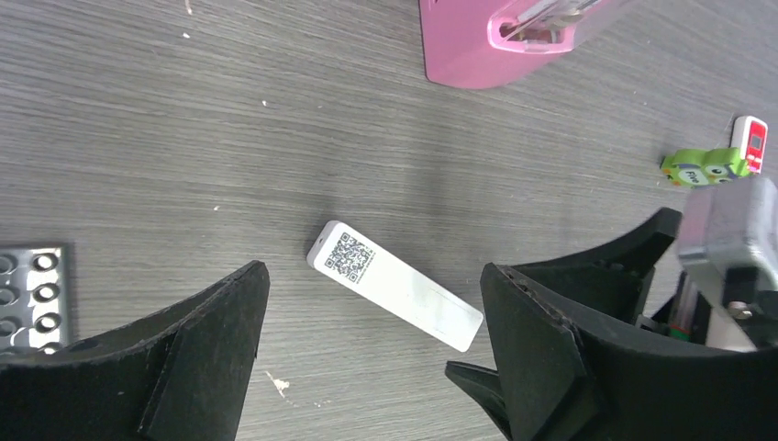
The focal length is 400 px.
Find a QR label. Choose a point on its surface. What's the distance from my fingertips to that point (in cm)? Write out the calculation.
Where the fingertips would meet: pixel (380, 270), depth ~ 14.9 cm
QR label: pixel (350, 259), depth ~ 26.3 cm
Ahead = object depth - fingertip depth = 26.3 - 14.9 = 11.4 cm
Right of the fingertips ~ -2.3 cm
Down from the fingertips ~ 0.7 cm
Total distance = sqrt(ahead**2 + right**2 + down**2) = sqrt(11.4**2 + (-2.3)**2 + 0.7**2) = 11.7 cm
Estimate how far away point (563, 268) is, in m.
0.253
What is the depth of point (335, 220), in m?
0.269
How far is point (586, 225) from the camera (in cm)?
39.7
